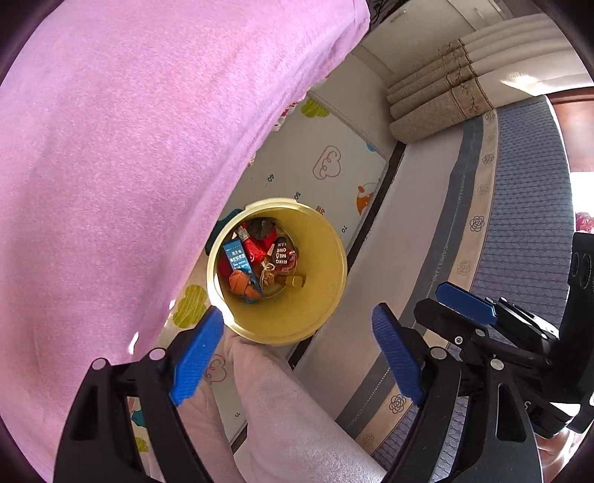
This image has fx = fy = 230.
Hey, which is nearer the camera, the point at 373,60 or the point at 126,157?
point at 126,157
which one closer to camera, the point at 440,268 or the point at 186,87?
point at 186,87
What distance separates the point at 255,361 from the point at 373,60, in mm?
1257
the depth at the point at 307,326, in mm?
474
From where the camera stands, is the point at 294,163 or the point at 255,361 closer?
point at 255,361
